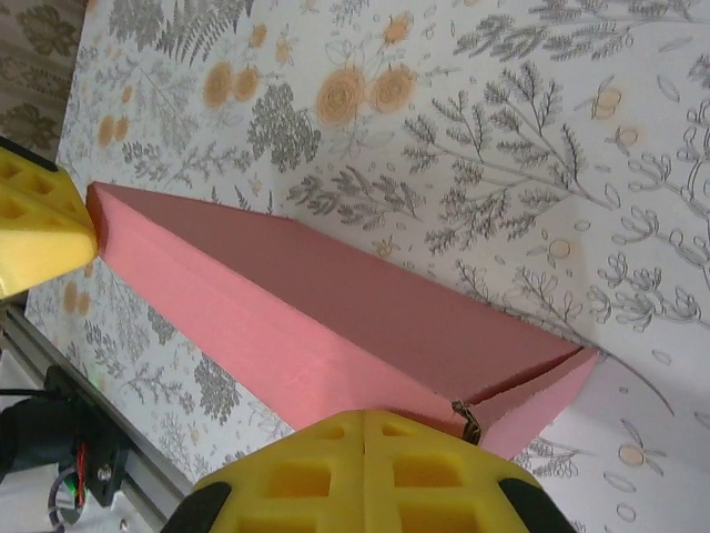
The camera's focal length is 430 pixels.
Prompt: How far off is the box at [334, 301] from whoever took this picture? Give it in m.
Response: 0.129 m

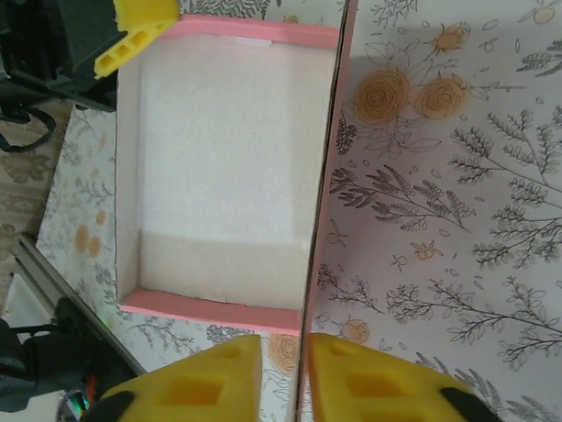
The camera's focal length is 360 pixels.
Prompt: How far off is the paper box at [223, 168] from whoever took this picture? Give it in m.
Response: 0.224 m

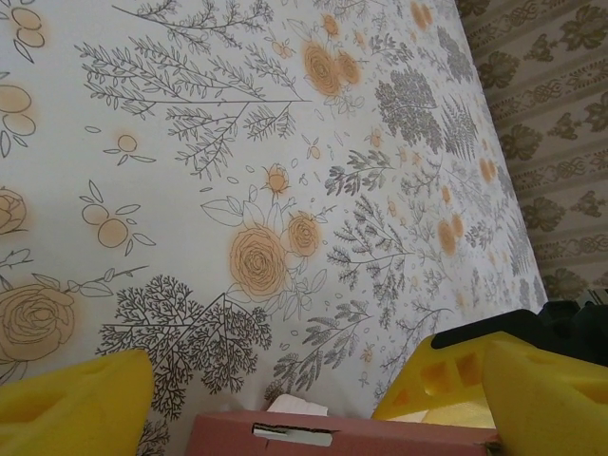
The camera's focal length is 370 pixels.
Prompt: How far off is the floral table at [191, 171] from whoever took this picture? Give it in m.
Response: 0.188 m

